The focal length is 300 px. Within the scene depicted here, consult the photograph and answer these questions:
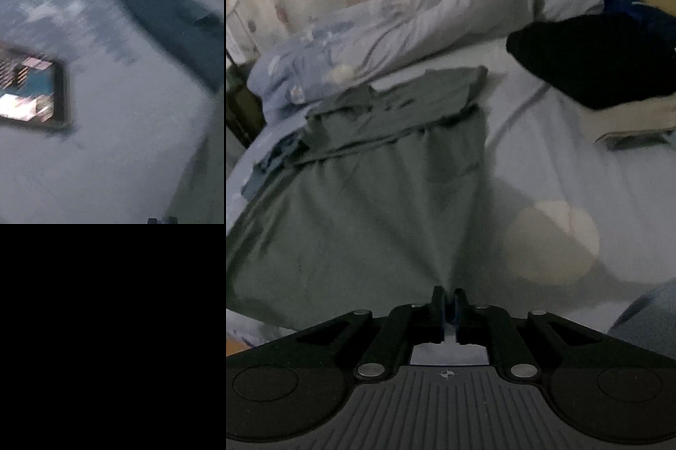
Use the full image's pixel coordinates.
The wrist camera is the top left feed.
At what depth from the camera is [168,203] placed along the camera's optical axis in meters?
0.278

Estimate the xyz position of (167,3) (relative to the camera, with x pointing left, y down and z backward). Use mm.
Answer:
(-72, -153, -406)

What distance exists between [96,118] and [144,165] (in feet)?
0.208

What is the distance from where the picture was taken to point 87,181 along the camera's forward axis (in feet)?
0.792

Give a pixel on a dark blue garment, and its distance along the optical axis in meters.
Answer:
(176, 26), 0.394 meters

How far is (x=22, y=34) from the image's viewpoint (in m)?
0.272

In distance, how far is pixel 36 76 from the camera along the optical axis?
25.3 centimetres

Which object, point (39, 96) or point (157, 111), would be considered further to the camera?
point (157, 111)

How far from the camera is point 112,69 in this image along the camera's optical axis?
12.59 inches

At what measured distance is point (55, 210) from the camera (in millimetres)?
215

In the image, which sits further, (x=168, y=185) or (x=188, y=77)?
(x=188, y=77)

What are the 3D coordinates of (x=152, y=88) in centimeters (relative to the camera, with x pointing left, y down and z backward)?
(-4.5, -2.6, -34.3)

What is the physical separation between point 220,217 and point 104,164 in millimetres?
154

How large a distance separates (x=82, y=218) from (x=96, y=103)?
10.8 cm

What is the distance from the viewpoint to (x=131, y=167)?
273 mm

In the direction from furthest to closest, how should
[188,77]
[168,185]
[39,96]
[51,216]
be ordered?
[188,77] → [168,185] → [39,96] → [51,216]

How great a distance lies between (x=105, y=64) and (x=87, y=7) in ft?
0.270

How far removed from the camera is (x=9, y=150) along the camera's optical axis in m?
0.217
